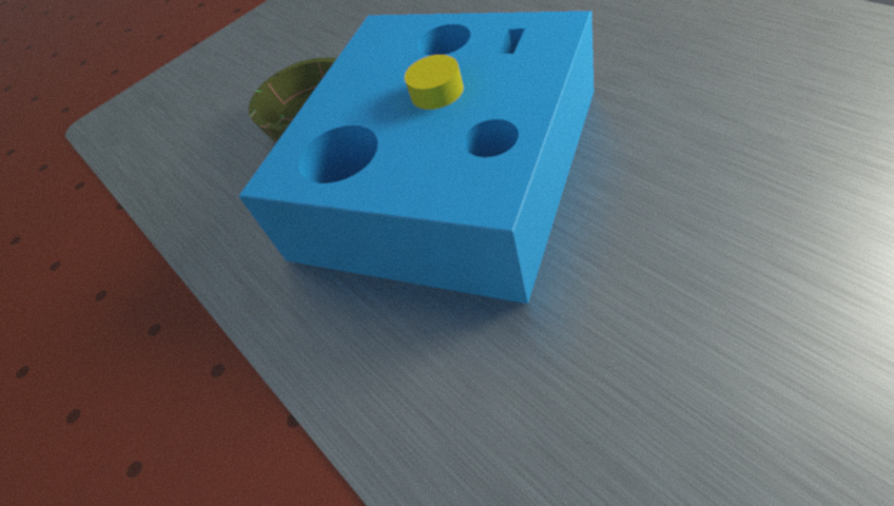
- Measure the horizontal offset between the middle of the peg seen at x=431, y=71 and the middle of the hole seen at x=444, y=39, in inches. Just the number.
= 1.6
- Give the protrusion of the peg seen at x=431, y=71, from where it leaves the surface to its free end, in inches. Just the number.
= 0.4
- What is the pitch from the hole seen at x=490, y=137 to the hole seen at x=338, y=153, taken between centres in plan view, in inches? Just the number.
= 2.5
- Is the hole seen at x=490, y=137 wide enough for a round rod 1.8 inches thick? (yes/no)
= no
